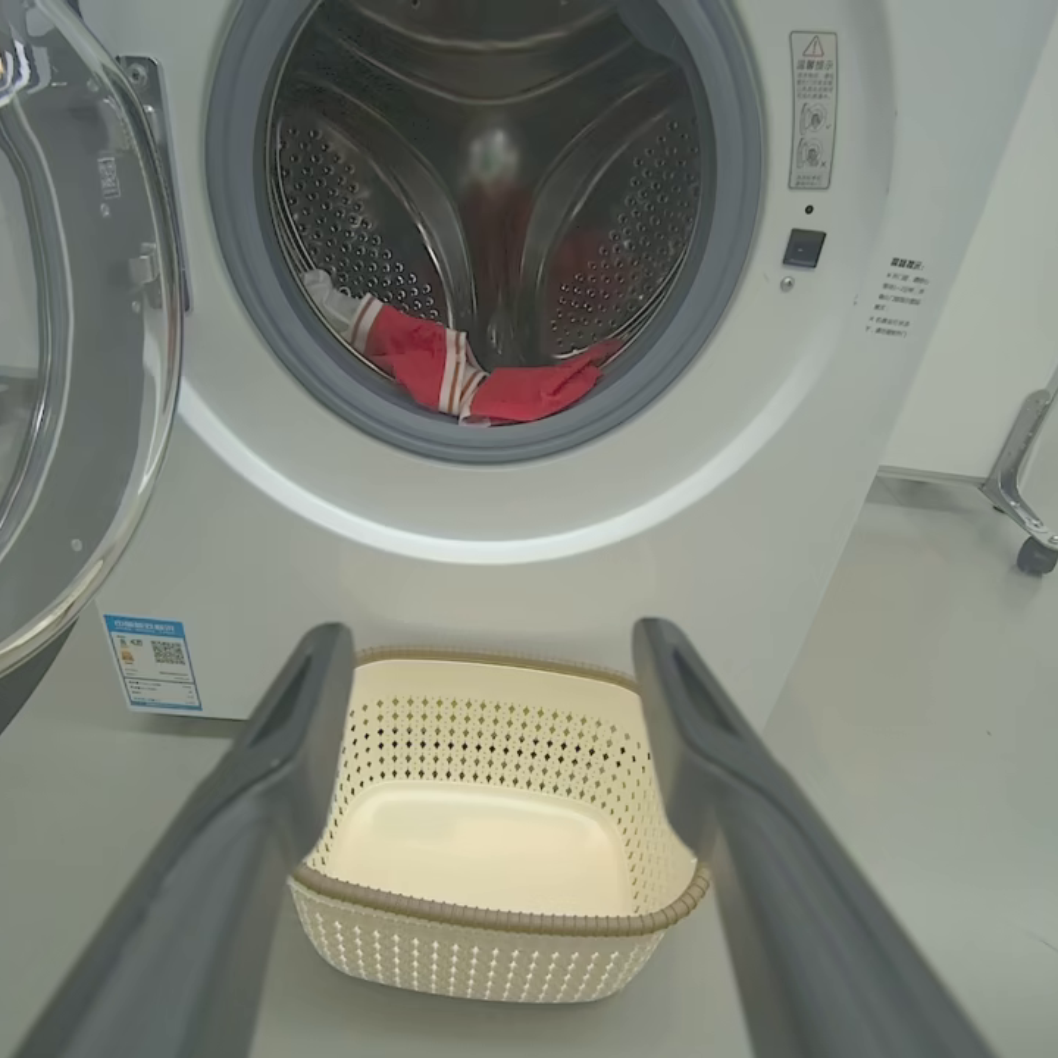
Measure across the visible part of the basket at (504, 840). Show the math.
Actual size ≈ 23.4 cm
Opposite edges: (484, 998), (527, 666)
Size in the image = √((527 − 484)² + (998 − 666)²) = 335 px
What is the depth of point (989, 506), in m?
1.272
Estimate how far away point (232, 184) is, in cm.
41.8
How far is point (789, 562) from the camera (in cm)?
53.5
